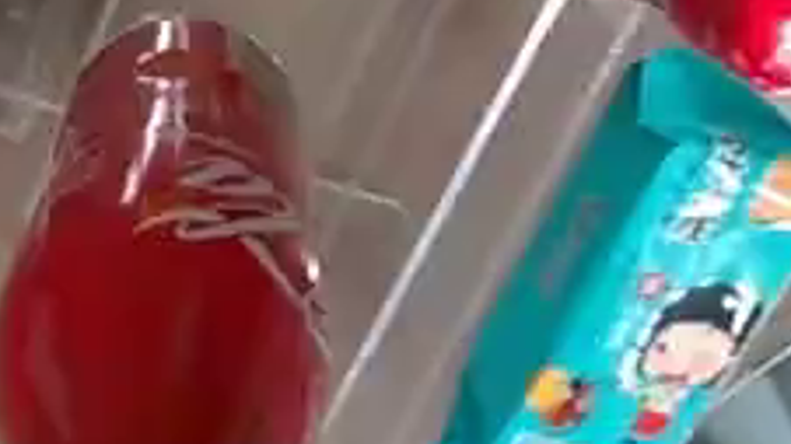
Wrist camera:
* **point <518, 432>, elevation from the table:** 18.8 centimetres.
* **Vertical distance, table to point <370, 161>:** 0.0 centimetres.
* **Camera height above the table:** 40.7 centimetres.
